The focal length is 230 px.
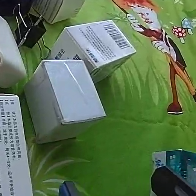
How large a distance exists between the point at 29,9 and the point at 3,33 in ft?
0.221

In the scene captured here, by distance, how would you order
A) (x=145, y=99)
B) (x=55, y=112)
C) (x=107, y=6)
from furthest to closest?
(x=107, y=6) → (x=145, y=99) → (x=55, y=112)

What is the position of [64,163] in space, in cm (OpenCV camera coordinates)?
(-2.3, 4.7, 16.1)

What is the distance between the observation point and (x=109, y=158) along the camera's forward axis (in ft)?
0.611

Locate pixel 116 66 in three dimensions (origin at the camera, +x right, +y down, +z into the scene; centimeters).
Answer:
(1.8, -2.8, 20.6)

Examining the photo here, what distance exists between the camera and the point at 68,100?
0.453 feet

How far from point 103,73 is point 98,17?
4.71 inches

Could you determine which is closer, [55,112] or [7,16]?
[55,112]

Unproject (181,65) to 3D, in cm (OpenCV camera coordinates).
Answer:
(13.6, -5.2, 35.3)

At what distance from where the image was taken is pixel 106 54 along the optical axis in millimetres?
180

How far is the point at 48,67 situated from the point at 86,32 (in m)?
0.056

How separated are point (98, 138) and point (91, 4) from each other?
0.615ft

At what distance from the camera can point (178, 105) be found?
287 mm

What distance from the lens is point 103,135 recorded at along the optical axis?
0.637ft

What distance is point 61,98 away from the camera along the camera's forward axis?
0.136m

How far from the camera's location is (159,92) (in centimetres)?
27.3

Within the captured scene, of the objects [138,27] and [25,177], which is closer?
[25,177]

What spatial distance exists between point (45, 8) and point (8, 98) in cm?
12.9

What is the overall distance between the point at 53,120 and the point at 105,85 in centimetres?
9.8

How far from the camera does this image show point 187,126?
28.0cm

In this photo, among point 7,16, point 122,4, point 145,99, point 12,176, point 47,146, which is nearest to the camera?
point 12,176

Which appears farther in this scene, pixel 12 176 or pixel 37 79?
pixel 37 79

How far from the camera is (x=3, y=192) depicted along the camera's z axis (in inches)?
3.87
